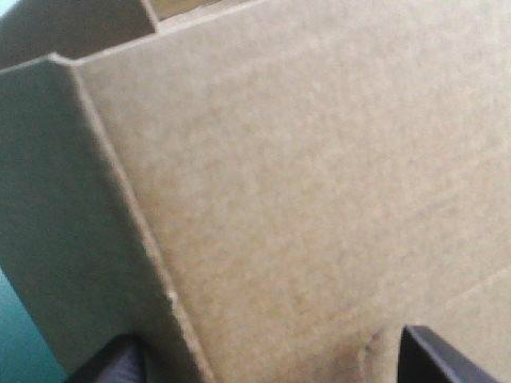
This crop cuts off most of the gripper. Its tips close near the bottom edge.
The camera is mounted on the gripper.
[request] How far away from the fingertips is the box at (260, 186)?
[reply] 4.3cm
